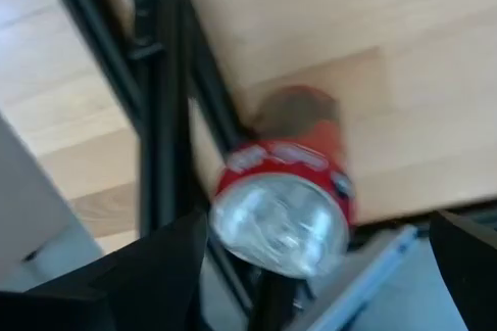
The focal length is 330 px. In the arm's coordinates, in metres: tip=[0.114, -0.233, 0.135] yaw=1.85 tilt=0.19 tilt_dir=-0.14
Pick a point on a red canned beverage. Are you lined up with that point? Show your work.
Red canned beverage: pixel (283, 210)
Going straight down, the gripper lands at: (315, 175)
Error right in the image ≈ -0.012 m
Error up in the image ≈ -0.014 m
Image right, in the arm's axes = (cos(yaw), sin(yaw)) = (cos(1.85), sin(1.85)) = (-0.276, 0.961)
Image up, in the arm's axes = (-sin(yaw), cos(yaw)) = (-0.961, -0.276)
Move = error right × image right + error up × image up = -0.012 × (-0.276, 0.961) + (-0.014) × (-0.961, -0.276) = (0.017, -0.008) m
Goal = tip + move = (0.114, -0.233) + (0.017, -0.008) = (0.131, -0.241) m
Length of the move = √(0.017² + (-0.008)²) = 0.019 m
Lined up (within 0.02 m)? 0.019 < 0.02, so yes
